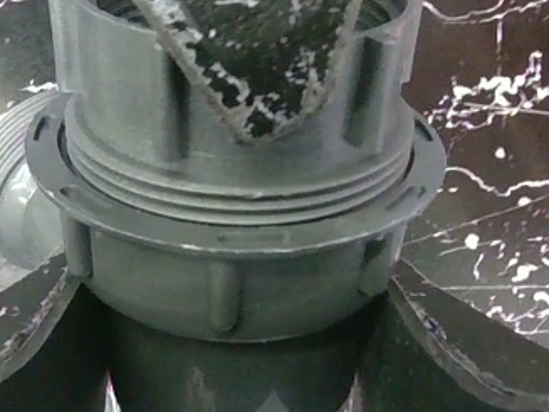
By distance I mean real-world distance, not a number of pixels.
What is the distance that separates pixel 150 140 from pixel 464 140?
0.27 metres

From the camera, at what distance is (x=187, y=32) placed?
0.07m

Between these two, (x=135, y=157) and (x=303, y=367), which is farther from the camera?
(x=303, y=367)

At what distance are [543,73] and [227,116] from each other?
12.33 inches

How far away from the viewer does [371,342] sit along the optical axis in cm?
12.8

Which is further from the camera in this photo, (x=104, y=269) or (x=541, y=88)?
(x=541, y=88)

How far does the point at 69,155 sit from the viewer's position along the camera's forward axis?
0.10 metres

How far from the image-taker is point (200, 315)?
9.7cm

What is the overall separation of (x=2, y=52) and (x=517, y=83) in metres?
0.26

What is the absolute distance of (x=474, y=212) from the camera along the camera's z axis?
32.8 centimetres

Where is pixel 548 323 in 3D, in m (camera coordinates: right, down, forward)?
(0.132, 0.056, 0.328)

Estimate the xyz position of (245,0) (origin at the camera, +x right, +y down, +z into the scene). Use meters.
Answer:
(-0.003, -0.022, 0.068)

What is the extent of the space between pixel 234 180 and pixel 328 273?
0.02 metres

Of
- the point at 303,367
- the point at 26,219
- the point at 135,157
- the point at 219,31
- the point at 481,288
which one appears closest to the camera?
the point at 219,31

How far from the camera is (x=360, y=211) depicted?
9.4 centimetres

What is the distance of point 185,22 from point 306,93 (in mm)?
17

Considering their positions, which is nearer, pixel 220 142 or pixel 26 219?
pixel 220 142

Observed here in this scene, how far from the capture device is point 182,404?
0.371 feet

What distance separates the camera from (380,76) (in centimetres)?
9.0

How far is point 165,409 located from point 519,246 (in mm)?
257

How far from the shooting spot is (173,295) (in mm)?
95

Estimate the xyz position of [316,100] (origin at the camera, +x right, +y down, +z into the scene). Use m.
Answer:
(0.005, -0.013, 0.080)

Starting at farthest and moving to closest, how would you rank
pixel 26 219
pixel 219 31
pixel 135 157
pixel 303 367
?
pixel 26 219
pixel 303 367
pixel 135 157
pixel 219 31
